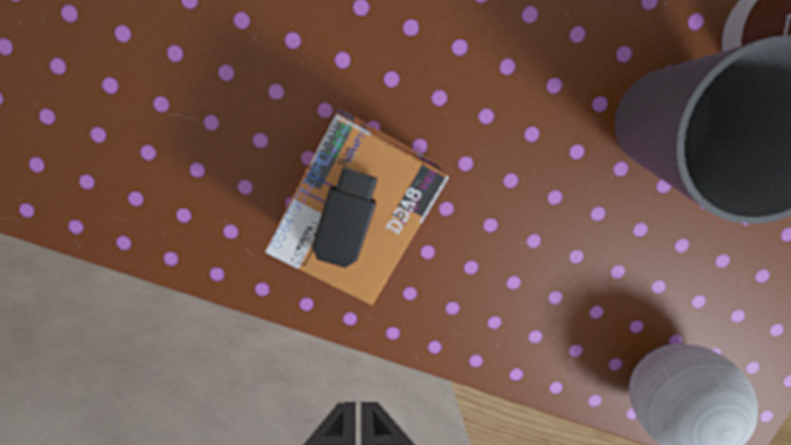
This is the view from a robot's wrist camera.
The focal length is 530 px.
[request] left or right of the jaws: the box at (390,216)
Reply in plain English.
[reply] Right.
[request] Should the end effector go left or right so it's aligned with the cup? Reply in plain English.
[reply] Right, I think.
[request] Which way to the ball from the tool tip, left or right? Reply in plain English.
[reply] Confirmed: right.
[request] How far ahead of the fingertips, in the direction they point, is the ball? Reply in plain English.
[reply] About 14.2 cm along the axis.
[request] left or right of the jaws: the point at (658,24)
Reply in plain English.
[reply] Confirmed: right.
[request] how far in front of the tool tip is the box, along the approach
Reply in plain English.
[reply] About 14.7 cm, forward only.
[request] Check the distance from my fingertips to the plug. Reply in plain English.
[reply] Something like 13.6 cm.
